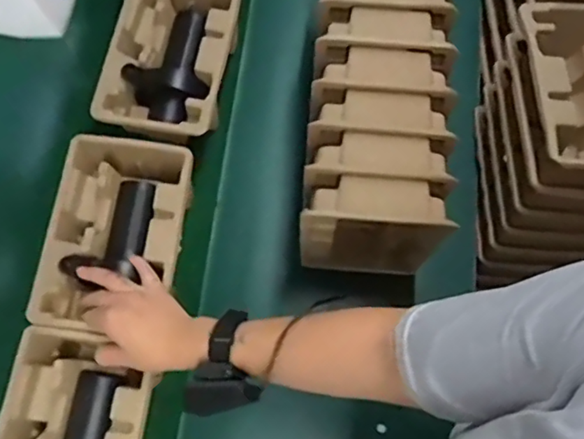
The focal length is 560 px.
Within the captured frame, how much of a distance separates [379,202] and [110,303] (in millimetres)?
293

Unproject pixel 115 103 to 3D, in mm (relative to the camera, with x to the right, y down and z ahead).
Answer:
(-219, -143, 692)

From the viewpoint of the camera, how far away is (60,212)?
0.638m

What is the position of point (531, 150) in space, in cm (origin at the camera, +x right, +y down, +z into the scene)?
(24.9, -7.2, 58.2)

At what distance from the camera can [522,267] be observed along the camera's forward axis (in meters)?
0.700

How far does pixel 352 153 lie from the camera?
52.9 centimetres

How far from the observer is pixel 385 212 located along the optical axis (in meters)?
0.512

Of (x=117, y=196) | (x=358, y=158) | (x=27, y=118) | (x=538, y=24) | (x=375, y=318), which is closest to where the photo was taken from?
(x=375, y=318)

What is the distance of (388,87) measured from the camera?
0.549 meters

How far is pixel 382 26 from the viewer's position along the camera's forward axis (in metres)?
0.563

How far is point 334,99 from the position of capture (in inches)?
22.35

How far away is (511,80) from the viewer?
25.89 inches

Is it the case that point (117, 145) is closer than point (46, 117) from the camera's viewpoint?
Yes

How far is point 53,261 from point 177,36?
0.335 m

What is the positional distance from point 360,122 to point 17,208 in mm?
612

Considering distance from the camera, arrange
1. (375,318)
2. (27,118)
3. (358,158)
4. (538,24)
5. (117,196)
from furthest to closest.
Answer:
(27,118), (117,196), (538,24), (358,158), (375,318)

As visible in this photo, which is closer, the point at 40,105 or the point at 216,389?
the point at 216,389

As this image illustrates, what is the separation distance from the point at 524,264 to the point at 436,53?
0.968 feet

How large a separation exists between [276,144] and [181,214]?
0.779 ft

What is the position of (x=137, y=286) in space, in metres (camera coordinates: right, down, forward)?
(-0.163, 0.072, 0.593)

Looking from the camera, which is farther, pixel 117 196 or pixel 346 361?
pixel 117 196

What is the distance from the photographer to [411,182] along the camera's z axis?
0.523m

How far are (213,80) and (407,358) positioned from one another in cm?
43.4
